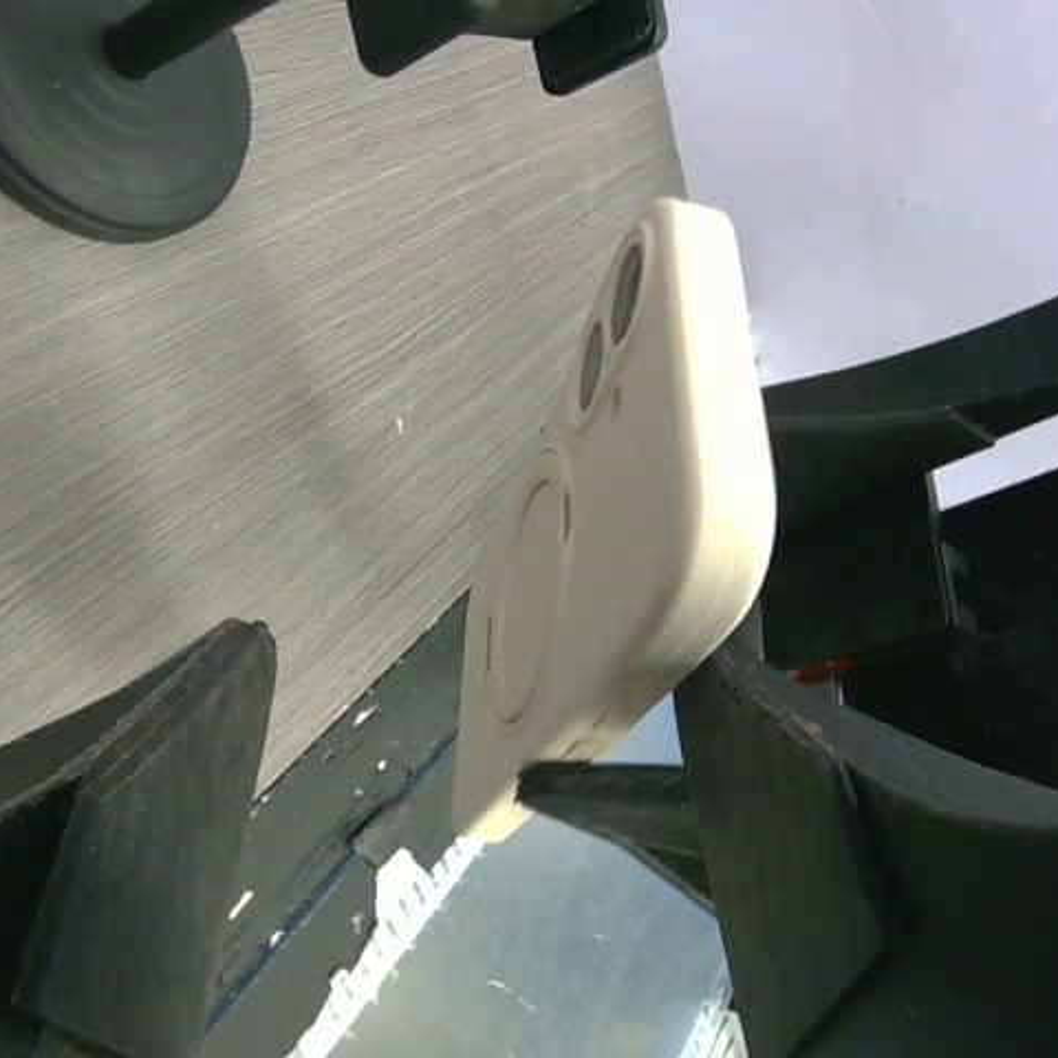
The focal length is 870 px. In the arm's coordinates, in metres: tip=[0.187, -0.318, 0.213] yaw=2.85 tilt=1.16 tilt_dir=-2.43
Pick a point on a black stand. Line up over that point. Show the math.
Black stand: at (102, 111)
Going straight down, the gripper lands at: (469, 639)
Error right in the image ≈ 0.022 m, ignoring height (the point only appears left of the landing spot because of the viewpoint)
Error up in the image ≈ 0.155 m
Image right, in the arm's axes = (cos(yaw), sin(yaw)) = (cos(2.85), sin(2.85)) = (-0.958, 0.287)
Image up, in the arm's axes = (-sin(yaw), cos(yaw)) = (-0.287, -0.958)
Move = error right × image right + error up × image up = 0.022 × (-0.958, 0.287) + 0.155 × (-0.287, -0.958) = (-0.066, -0.142) m
Target = tip + move = (0.187, -0.318) + (-0.066, -0.142) = (0.121, -0.460) m
Distance to move = √((-0.066)² + (-0.142)²) = 0.157 m
Lined up already (within 0.02 m)? 0.157 ≥ 0.02, so no
